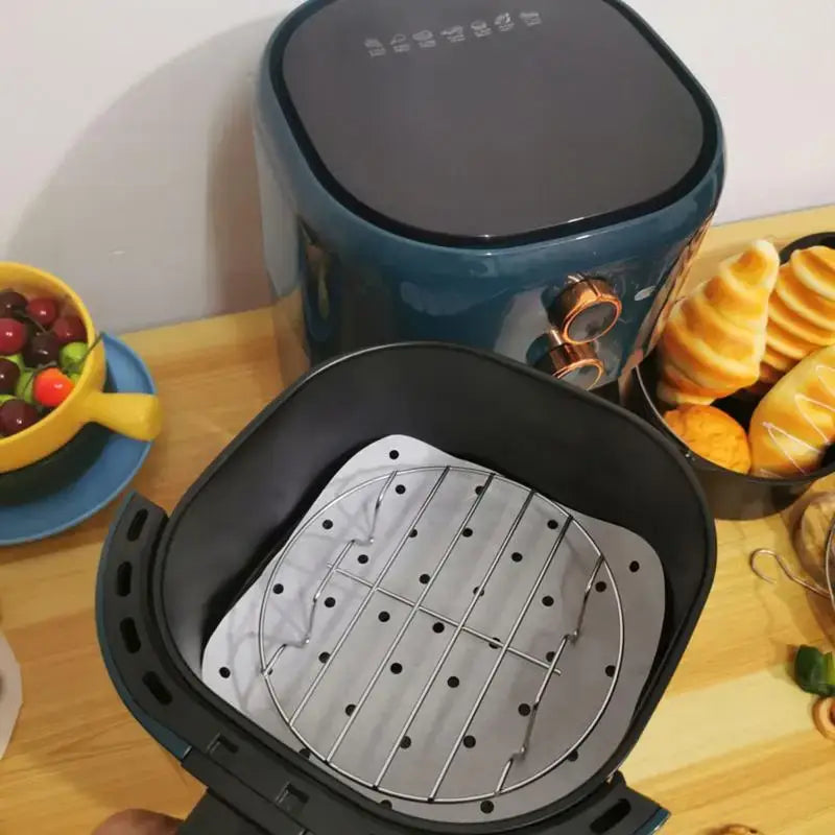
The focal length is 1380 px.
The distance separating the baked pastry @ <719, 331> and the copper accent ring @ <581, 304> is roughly 15.2 cm.
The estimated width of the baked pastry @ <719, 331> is 6.3 cm.
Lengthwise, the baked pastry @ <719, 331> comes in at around 11.6 cm.
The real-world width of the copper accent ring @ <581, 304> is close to 3.7 cm.
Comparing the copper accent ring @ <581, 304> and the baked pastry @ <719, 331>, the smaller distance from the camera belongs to the copper accent ring.
